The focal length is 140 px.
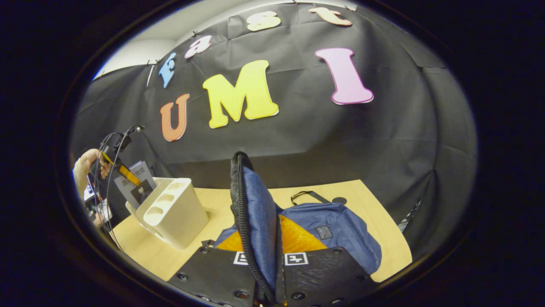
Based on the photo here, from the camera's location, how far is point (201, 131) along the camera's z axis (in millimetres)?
650

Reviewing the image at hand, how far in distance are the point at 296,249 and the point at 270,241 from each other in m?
0.02

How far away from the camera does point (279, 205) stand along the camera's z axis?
514 mm

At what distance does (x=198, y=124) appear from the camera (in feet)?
2.11

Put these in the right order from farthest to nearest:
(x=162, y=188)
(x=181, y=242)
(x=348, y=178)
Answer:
1. (x=348, y=178)
2. (x=162, y=188)
3. (x=181, y=242)

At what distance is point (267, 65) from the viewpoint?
1.554 feet

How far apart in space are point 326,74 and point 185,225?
798 millimetres

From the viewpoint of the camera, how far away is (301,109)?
508 mm

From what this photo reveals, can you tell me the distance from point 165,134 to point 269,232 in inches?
37.87

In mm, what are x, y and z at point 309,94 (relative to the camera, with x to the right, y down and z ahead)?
(154, -325, 477)

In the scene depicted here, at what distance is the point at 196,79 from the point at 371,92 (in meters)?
0.88

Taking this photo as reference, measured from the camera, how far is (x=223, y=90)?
0.56m

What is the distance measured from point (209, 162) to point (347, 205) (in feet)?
2.21

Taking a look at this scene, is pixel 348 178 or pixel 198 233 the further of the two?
pixel 348 178

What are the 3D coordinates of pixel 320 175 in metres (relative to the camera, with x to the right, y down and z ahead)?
(0.221, 0.047, 0.589)

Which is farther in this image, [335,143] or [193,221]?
[335,143]

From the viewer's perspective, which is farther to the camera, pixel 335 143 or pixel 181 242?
pixel 335 143

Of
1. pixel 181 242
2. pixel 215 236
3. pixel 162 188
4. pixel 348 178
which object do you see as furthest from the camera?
pixel 348 178

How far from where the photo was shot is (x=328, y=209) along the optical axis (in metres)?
0.35

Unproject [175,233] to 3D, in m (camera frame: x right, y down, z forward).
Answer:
(-0.269, 0.213, 0.279)

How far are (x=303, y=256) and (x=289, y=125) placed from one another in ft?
1.78

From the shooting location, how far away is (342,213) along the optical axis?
1.051 feet

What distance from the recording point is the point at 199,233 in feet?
1.23
